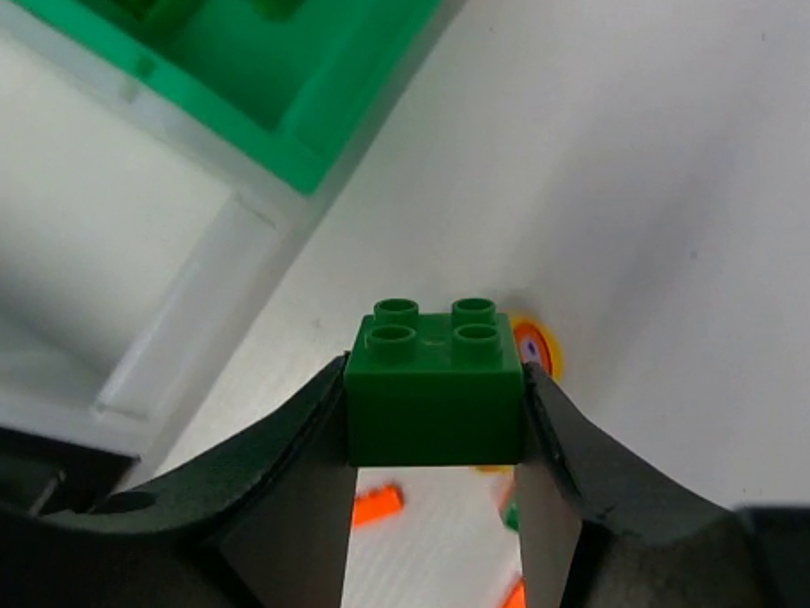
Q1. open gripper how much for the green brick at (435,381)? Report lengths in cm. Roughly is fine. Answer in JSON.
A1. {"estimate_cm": 3}

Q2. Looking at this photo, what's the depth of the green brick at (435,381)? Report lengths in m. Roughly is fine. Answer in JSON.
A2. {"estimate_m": 0.12}

